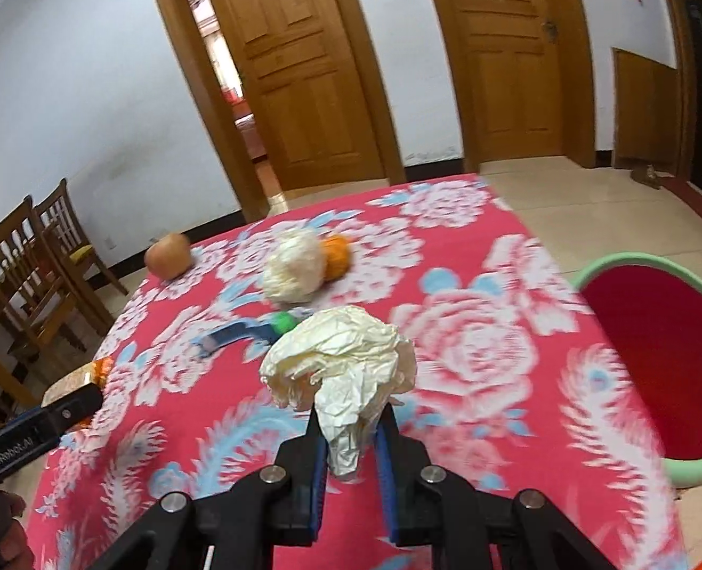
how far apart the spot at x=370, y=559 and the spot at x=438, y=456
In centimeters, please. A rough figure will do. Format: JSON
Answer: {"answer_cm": 7}
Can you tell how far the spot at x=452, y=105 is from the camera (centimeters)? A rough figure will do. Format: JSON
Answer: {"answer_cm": 153}
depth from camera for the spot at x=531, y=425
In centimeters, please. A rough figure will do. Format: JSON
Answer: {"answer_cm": 16}
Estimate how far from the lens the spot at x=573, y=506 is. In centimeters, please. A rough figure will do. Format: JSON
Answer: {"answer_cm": 11}
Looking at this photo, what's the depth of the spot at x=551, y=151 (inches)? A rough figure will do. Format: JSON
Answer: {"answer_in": 73}
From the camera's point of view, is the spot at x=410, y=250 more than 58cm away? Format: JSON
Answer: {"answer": false}
